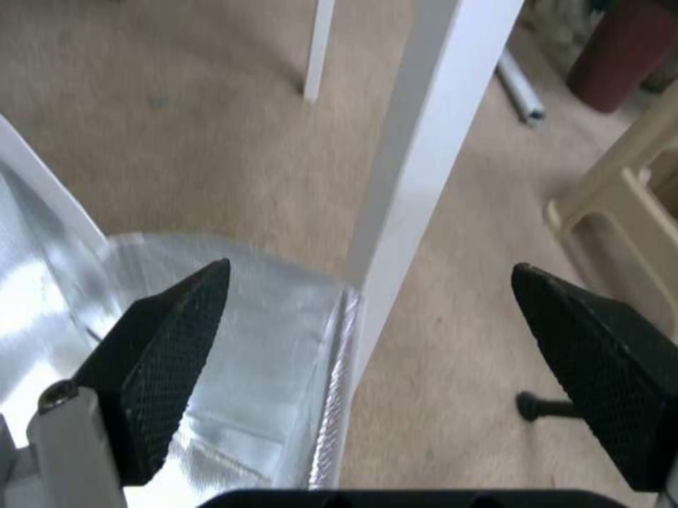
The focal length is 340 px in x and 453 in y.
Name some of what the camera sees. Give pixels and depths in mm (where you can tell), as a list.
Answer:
- white table leg (417, 155): 162 mm
- food delivery bag (212, 353)

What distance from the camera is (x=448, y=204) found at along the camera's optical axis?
1.952ft

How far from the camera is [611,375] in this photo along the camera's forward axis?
0.08m

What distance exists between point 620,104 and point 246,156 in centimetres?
116.0

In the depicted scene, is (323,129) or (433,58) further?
(323,129)

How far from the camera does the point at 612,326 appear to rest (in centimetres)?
8.1

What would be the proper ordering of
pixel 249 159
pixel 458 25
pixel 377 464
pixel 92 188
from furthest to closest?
pixel 249 159 > pixel 92 188 > pixel 377 464 > pixel 458 25

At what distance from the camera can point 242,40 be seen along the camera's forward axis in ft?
2.38

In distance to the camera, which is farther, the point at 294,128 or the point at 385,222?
the point at 294,128

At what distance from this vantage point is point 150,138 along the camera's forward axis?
20.68 inches

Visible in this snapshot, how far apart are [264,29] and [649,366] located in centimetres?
84.1

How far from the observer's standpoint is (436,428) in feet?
1.26

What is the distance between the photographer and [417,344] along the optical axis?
1.423 ft

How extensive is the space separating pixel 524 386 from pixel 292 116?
1.649 ft

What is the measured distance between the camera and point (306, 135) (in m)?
0.62

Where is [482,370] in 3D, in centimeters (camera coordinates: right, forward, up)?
(18.4, 43.8, -11.1)

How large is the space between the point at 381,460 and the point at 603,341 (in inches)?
12.20

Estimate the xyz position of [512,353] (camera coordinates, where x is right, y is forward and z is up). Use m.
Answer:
(0.235, 0.463, -0.100)
